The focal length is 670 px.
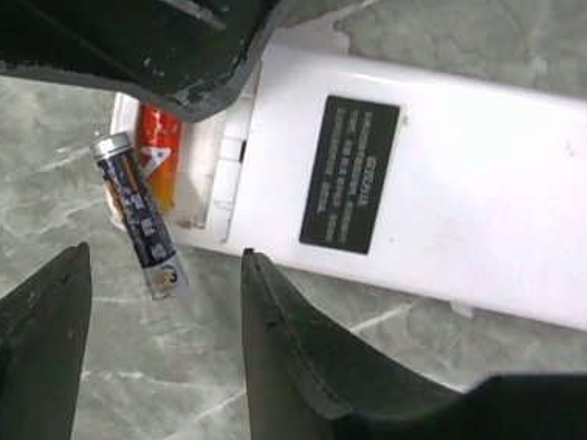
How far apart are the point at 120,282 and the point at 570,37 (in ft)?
0.44

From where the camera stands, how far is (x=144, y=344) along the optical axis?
0.20 metres

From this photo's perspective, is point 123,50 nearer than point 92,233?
Yes

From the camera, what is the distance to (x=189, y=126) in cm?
16.6

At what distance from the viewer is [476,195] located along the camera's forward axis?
0.542ft

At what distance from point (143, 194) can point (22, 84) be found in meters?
0.05

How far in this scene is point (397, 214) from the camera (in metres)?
0.17

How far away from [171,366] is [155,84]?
0.335 ft

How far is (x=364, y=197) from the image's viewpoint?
0.542 ft

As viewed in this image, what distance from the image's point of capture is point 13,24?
0.09 m

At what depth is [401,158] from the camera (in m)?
0.16

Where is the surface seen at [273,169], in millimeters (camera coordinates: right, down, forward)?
(-5, -12, 163)

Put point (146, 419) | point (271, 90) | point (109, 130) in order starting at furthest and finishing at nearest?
point (146, 419) > point (109, 130) > point (271, 90)

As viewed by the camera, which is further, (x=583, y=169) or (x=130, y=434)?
(x=130, y=434)

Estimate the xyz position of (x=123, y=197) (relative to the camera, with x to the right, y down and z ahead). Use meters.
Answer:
(-0.041, -0.005, 0.157)

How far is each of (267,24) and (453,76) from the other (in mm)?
60

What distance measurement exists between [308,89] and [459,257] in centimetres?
5.4

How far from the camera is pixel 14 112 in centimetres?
17.7

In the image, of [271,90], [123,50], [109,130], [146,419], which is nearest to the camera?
[123,50]

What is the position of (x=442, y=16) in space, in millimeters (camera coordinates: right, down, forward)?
(36, -50, 171)

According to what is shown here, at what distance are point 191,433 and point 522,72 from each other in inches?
5.42

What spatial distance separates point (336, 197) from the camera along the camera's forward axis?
165 mm

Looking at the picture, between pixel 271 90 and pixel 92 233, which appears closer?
pixel 271 90
